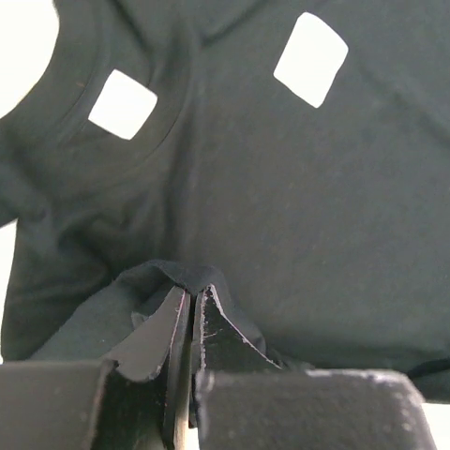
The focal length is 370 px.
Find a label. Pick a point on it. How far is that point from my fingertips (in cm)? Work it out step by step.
Where the fingertips would meet: at (194, 288), depth ≈ 14.8 cm
Label: at (314, 55), depth ≈ 27.3 cm
Forward = object depth - fingertip depth = 27.3 - 14.8 = 12.5 cm
Right of the fingertips ≈ 8.3 cm
Down from the fingertips ≈ -15.4 cm
Total distance = √(forward² + right² + down²) = √(12.5² + 8.3² + (-15.4)²) = 21.5 cm
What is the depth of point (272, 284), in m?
0.309
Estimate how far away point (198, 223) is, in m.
0.269
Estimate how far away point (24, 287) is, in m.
0.232
